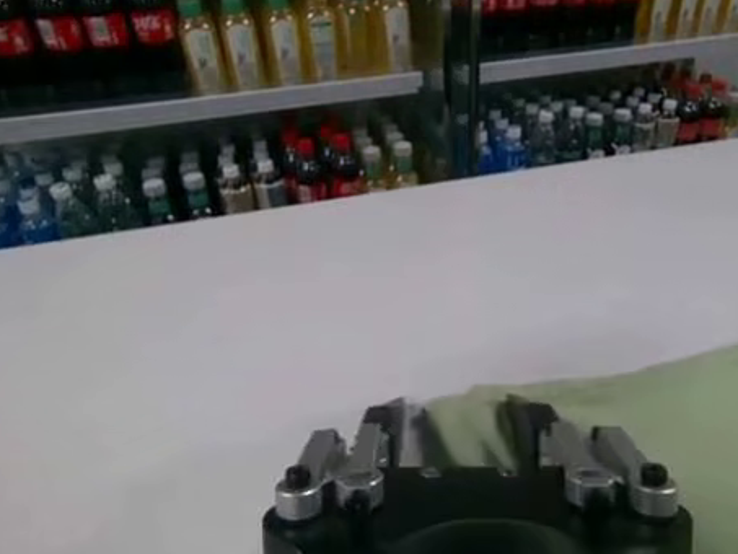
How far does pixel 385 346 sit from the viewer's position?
0.279 m

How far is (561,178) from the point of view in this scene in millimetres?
428

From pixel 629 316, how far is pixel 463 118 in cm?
87.1

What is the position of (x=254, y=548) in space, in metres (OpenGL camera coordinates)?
(-0.040, -0.097, -0.194)

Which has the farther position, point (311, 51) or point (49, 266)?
point (311, 51)

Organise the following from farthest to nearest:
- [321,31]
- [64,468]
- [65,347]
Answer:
[321,31] > [65,347] > [64,468]

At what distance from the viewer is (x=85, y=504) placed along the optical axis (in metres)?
0.218

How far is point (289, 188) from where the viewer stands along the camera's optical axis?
3.865 ft

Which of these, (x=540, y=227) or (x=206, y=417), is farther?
(x=540, y=227)

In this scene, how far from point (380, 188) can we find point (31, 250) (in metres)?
0.885

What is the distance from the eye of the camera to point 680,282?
303 millimetres

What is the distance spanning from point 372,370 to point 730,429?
162 millimetres

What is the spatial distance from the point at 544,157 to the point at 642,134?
0.276 meters

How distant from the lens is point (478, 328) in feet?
0.931

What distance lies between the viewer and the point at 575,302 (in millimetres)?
295

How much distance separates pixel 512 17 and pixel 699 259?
3.191 ft

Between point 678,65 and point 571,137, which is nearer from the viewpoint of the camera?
point 571,137

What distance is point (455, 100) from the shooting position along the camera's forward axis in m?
1.062

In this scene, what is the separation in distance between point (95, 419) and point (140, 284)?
0.363ft

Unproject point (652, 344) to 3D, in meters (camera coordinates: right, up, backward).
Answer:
(0.146, -0.035, -0.261)

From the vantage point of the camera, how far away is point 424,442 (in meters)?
0.235

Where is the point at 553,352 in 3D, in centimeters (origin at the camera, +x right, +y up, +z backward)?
(9.3, -3.8, -26.3)

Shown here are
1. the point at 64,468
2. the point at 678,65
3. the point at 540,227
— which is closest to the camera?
the point at 64,468
